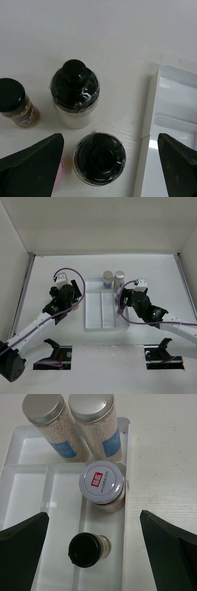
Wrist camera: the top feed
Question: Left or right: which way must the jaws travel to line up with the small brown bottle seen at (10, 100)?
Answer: left

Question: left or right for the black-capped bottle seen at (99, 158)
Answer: left

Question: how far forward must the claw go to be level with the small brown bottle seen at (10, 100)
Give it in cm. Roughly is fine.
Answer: 6 cm

